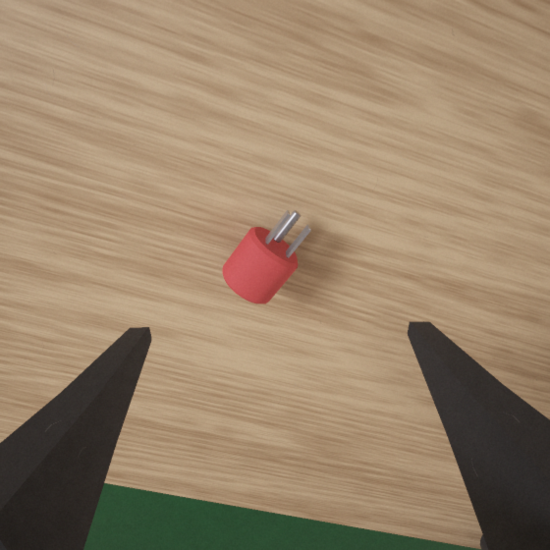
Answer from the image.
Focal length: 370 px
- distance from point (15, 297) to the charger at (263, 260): 16 cm.
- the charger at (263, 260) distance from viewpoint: 18 cm.
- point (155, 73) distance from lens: 17 cm.
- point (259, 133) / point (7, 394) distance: 25 cm.
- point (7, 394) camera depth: 26 cm.
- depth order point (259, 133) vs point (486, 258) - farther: Point (486, 258).
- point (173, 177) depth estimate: 19 cm.
